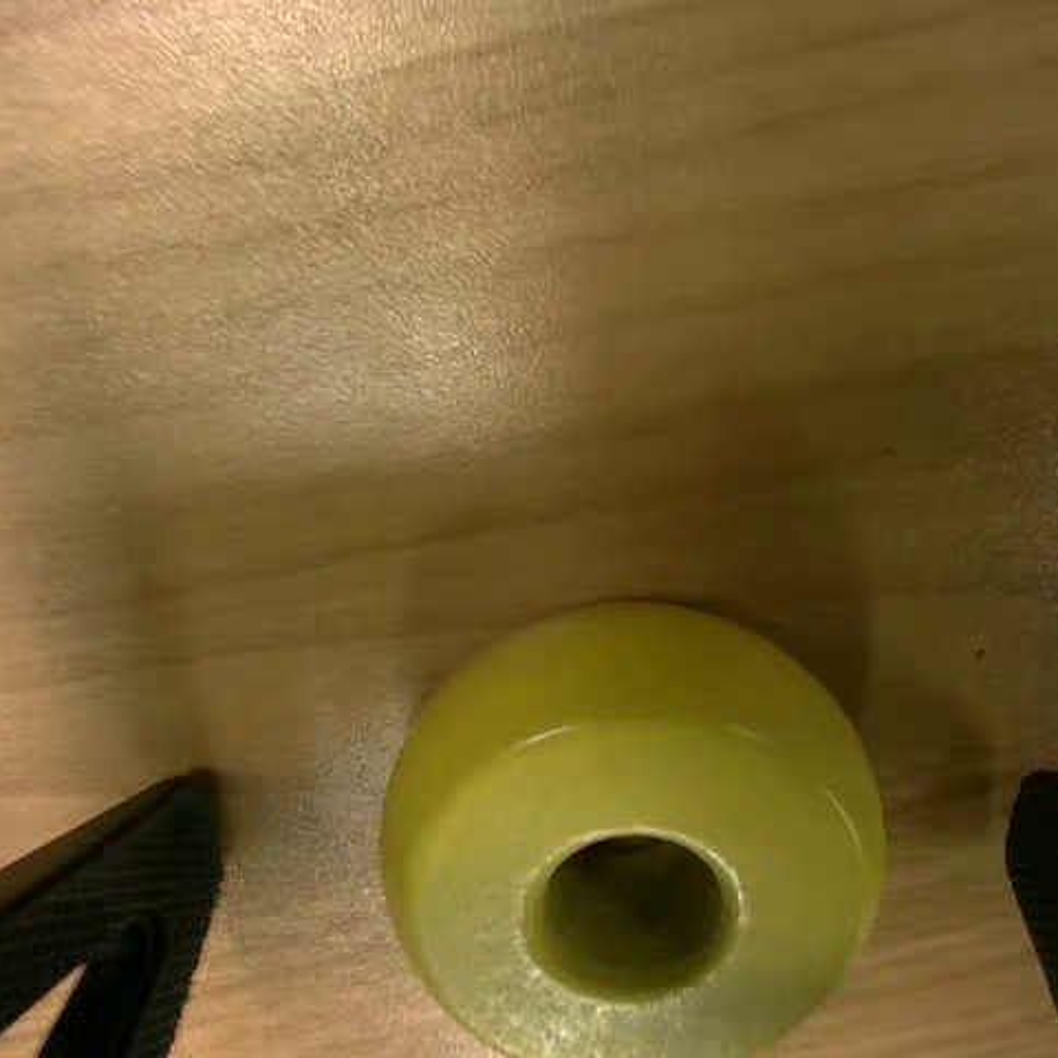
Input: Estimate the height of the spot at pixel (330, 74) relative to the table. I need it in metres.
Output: It's 0.000 metres up.
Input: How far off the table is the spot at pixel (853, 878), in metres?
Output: It's 0.020 metres up.
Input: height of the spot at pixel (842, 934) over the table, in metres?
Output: Its height is 0.020 metres.
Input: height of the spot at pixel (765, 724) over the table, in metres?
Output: It's 0.017 metres up.
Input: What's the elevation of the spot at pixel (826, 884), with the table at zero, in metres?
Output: It's 0.020 metres up.
